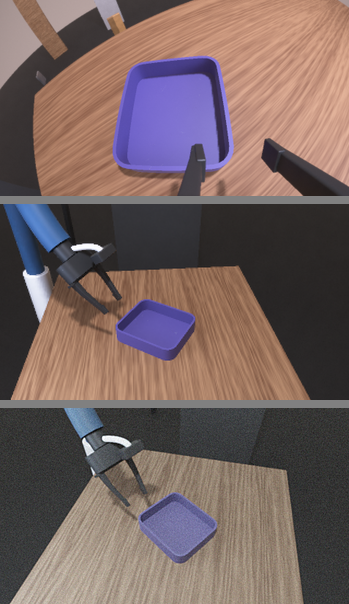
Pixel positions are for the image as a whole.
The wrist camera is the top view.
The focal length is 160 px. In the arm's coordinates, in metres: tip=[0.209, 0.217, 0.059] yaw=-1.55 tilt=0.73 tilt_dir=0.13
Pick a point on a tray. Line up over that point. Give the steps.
Tray: pixel (172, 115)
Going straight down, the gripper lands at: (223, 163)
Error right in the picture ≈ -0.070 m
Error up in the picture ≈ 0.087 m
Picture right, in the arm's axes = (cos(yaw), sin(yaw)) = (cos(-1.55), sin(-1.55)) = (0.021, -1.000)
Picture up, in the arm's axes = (-sin(yaw), cos(yaw)) = (1.000, 0.021)
Move = error right × picture right + error up × picture up = -0.070 × (0.021, -1.000) + 0.087 × (1.000, 0.021) = (0.086, 0.072) m
New position = tip + move = (0.209, 0.217) + (0.086, 0.072) = (0.295, 0.289) m
Distance to move = √(0.086² + 0.072²) = 0.112 m
Lined up before the move (within 0.02 m)? 0.112 ≥ 0.02, so no
